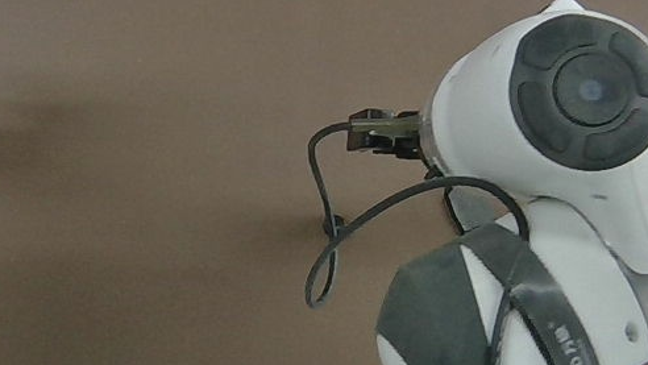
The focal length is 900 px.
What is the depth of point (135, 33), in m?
0.890
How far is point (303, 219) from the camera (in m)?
0.864
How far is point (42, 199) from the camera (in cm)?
86.6
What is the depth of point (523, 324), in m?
0.414
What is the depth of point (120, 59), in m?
0.889
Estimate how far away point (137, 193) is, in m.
0.873
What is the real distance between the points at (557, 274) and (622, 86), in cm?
9.3
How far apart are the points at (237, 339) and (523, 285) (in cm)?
48.1
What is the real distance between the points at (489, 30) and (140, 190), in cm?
37.7
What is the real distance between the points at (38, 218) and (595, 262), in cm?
59.0
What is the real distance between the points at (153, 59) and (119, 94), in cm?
4.8
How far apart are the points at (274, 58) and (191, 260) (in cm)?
21.1
